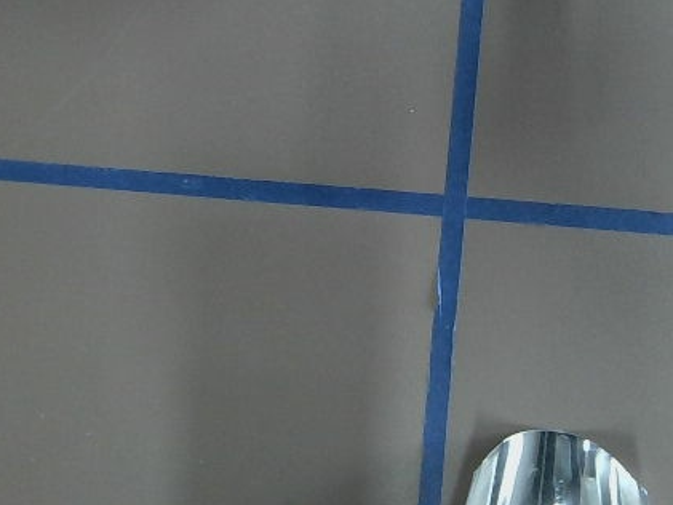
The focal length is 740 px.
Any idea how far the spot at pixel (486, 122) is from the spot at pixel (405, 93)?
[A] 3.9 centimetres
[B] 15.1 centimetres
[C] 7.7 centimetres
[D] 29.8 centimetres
A
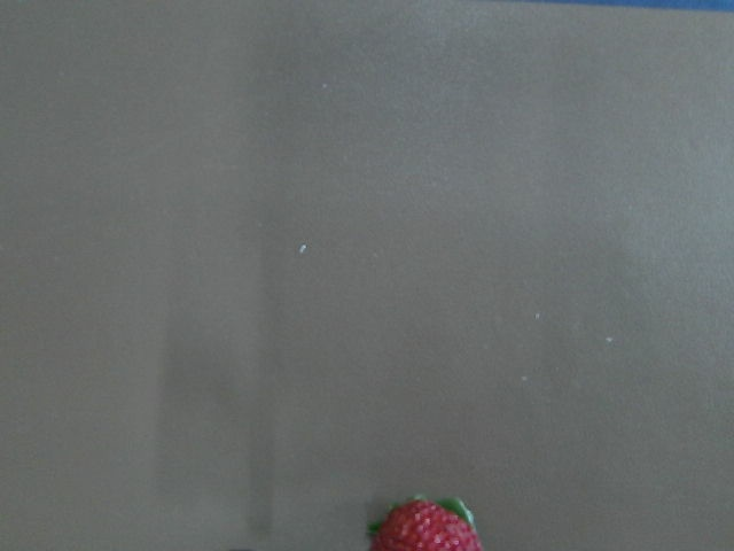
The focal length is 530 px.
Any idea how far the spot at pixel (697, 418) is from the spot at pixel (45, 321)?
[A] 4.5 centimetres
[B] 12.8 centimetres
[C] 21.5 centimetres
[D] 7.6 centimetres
C
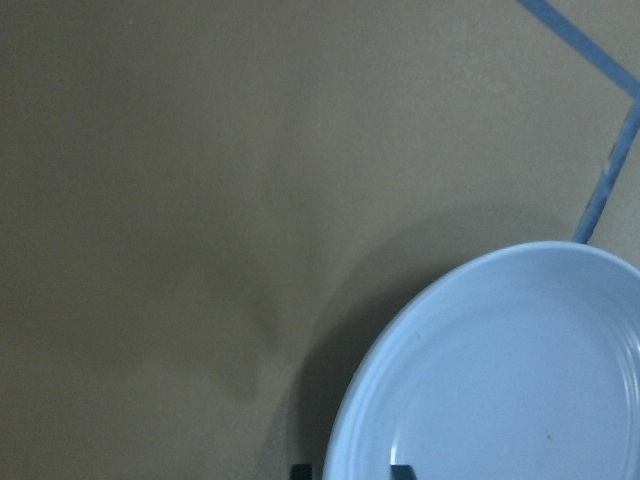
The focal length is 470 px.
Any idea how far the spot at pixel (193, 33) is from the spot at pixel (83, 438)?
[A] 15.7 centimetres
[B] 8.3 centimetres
A
